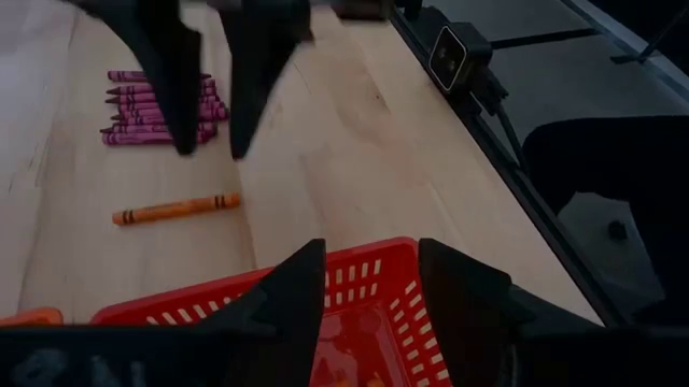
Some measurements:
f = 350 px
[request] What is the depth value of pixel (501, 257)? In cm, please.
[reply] 24.0 cm.
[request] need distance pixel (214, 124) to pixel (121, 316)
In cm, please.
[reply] 18.2 cm.
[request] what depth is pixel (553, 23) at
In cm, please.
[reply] 205.0 cm.
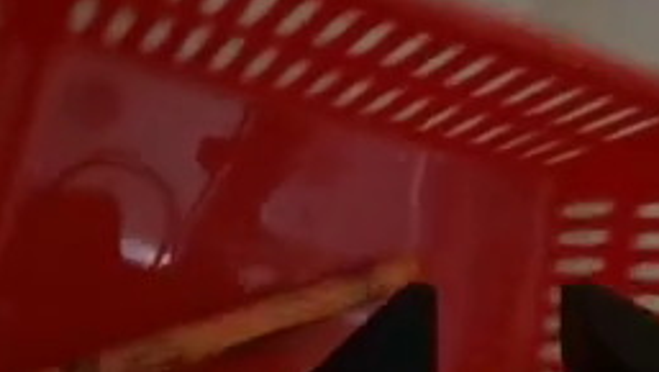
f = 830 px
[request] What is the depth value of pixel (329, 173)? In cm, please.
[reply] 19.4 cm.
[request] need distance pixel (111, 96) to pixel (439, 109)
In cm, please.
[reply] 7.0 cm.
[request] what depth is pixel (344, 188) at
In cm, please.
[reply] 19.5 cm.
